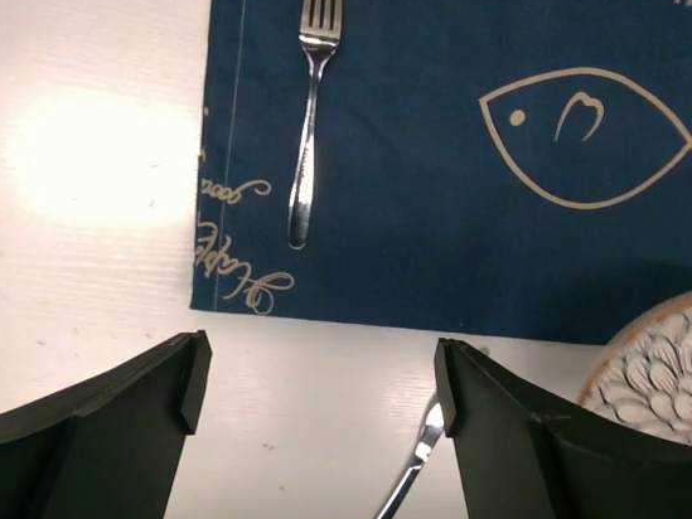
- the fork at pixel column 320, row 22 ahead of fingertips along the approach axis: 27.8 cm
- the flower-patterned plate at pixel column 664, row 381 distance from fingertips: 28.6 cm
